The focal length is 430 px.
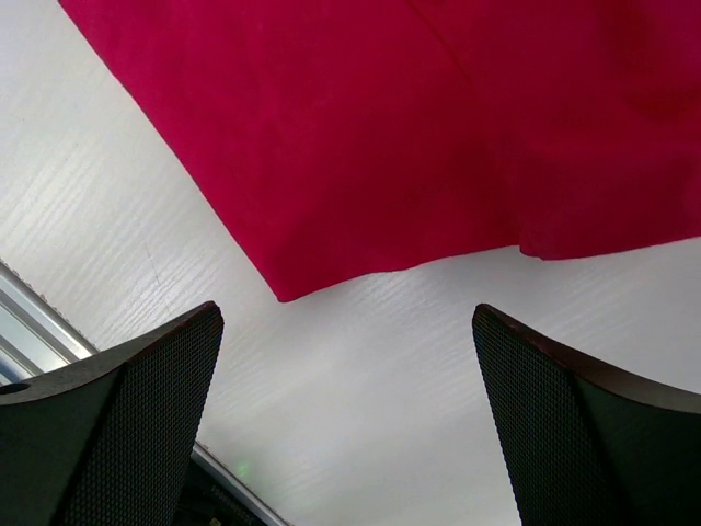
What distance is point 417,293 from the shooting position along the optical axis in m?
0.179

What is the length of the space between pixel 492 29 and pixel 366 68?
0.041m

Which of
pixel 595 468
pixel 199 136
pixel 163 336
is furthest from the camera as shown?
pixel 199 136

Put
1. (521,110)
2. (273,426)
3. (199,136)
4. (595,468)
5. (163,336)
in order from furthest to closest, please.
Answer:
(273,426) > (199,136) > (521,110) > (163,336) > (595,468)

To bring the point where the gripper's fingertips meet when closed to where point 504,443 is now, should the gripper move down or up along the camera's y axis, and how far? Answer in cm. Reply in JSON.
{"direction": "down", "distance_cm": 3.5}

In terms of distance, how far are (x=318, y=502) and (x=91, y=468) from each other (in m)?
0.198

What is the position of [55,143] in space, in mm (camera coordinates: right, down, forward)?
(-129, -52, 185)

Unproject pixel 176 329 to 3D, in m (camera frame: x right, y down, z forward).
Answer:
(-0.049, 0.019, 0.119)

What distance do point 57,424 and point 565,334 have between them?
6.68 inches

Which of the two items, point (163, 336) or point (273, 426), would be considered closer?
point (163, 336)

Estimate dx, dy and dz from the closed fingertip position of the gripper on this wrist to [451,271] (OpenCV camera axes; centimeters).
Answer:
(4.3, -1.5, 2.2)

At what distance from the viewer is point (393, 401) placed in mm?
205

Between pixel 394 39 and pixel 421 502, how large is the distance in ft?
0.727

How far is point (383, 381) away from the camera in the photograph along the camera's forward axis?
0.201m

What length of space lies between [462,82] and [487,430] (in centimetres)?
15.2

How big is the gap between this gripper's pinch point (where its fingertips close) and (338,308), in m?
0.041

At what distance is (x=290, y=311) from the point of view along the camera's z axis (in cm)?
19.5

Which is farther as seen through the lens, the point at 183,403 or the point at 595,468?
the point at 183,403

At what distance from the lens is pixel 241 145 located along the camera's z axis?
0.161 m

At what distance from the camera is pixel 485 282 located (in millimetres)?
170

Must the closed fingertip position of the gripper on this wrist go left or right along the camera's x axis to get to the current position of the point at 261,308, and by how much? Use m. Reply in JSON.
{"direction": "left", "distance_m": 0.039}

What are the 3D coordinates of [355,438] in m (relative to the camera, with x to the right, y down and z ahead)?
(0.002, 0.090, 0.220)

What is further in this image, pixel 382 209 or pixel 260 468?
pixel 260 468

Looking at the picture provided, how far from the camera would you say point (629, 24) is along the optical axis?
0.126m

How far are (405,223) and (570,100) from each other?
67 millimetres

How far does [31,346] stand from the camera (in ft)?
0.787

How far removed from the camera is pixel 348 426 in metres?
0.217
